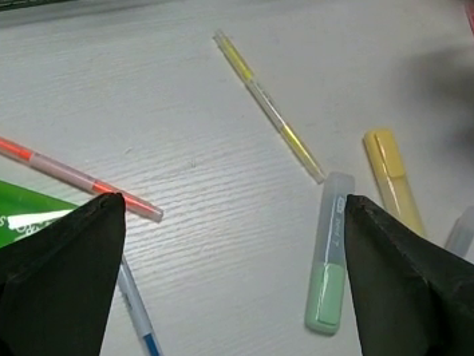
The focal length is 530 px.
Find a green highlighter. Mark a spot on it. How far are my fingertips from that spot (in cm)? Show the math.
Where the fingertips would meet: at (232, 206), depth ≈ 14.9 cm
Green highlighter: at (328, 269), depth ≈ 37.4 cm
Forward = object depth − fingertip depth = 37.4 − 14.9 = 22.5 cm
Right of the fingertips ≈ 6.1 cm
Down from the fingertips ≈ 7.0 cm
Distance = √(forward² + right² + down²) = √(22.5² + 6.1² + 7.0²) = 24.3 cm
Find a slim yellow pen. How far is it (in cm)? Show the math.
Pixel: (224, 42)
Edges: (215, 32), (322, 181)
Size in pixels = √((322 − 215)² + (181 − 32)²) = 183 px
Physical size ≈ 15.4 cm
Depth = focal length × physical size / size in pixels = 530 × 15.4 / 183 = 44.6 cm
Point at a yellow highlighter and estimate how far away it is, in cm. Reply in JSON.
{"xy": [382, 147], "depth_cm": 42.2}
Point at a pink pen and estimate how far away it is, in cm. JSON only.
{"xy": [51, 167], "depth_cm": 36.9}
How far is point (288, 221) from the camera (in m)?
0.395
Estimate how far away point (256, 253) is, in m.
0.380
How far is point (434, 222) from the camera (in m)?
0.420
